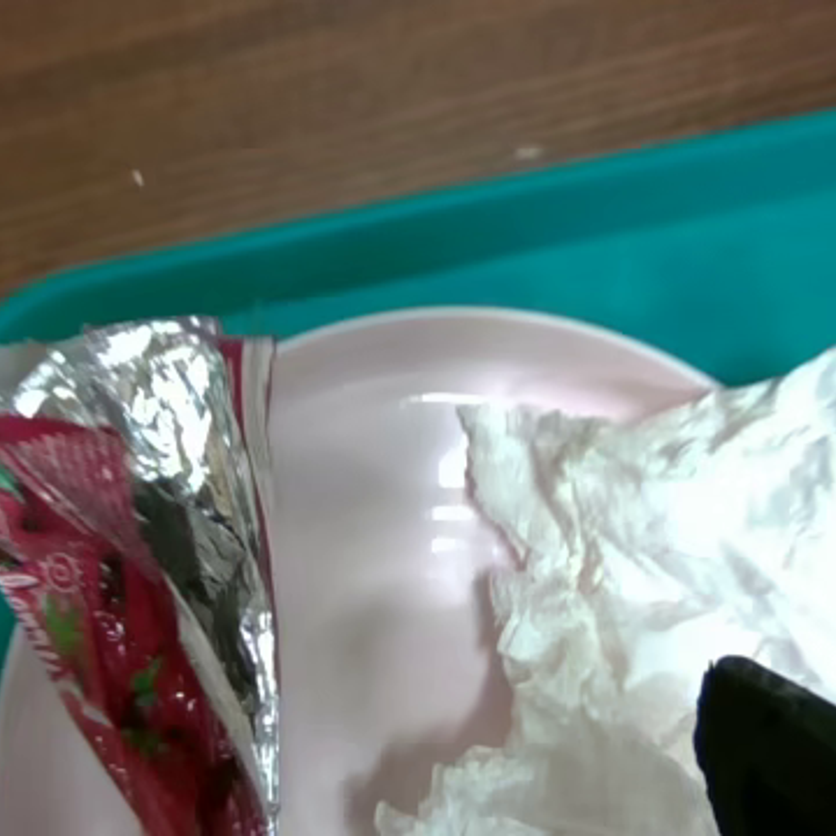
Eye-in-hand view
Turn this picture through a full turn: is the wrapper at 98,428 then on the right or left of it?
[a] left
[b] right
[a]
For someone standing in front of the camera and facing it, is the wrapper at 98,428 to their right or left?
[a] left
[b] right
[b]
